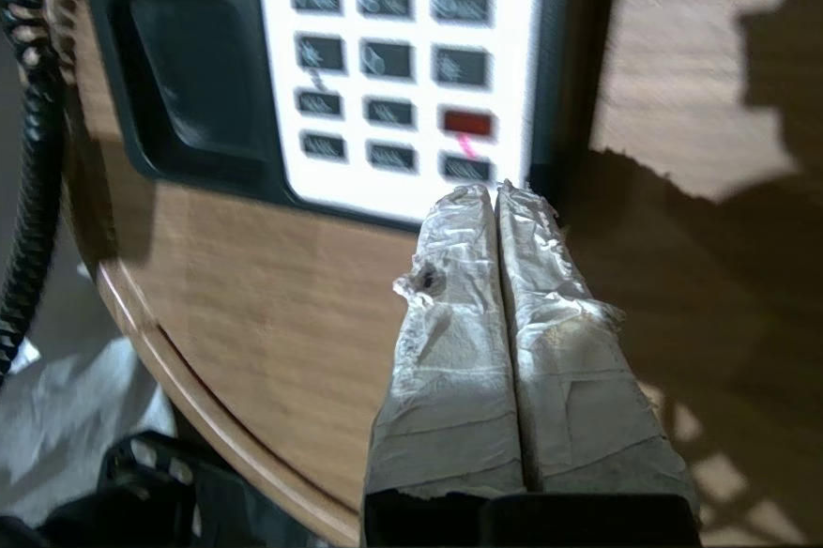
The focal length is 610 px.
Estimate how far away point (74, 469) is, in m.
0.649
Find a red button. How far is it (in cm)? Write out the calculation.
Location: (468, 123)
Edge pixels: (443, 120), (492, 125)
Apparent size = √((492 - 443)² + (125 - 120)²) = 49 px
Real size ≈ 1.3 cm
Distance from the camera = focal length × real size / apparent size = 610 × 1.3 / 49 = 16.2 cm
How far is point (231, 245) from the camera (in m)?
0.249
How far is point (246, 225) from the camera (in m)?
0.241
